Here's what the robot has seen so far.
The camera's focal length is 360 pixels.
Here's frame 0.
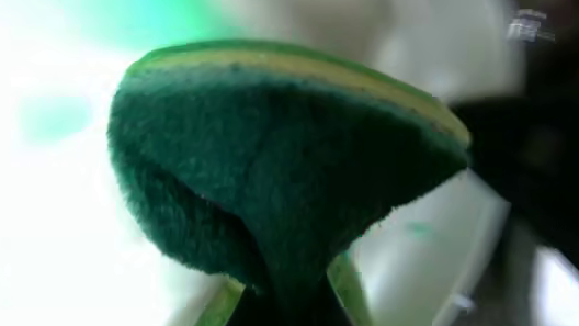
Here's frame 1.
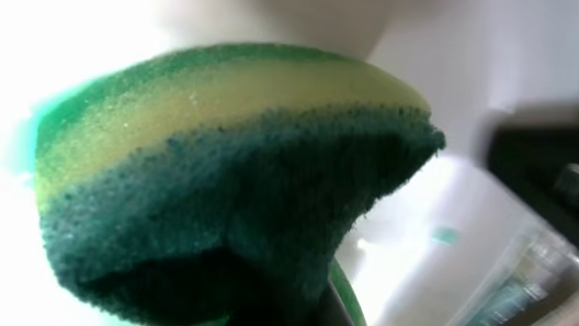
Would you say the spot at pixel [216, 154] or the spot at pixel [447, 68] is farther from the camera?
spot at pixel [447, 68]
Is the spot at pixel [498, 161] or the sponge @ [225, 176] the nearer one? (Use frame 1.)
sponge @ [225, 176]
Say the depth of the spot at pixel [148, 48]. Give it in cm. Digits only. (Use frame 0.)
7.6
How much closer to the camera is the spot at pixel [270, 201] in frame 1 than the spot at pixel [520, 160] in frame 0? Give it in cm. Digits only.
3.0
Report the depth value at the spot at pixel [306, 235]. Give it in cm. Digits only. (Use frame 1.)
7.3
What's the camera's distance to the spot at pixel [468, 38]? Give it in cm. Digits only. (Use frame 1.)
9.3
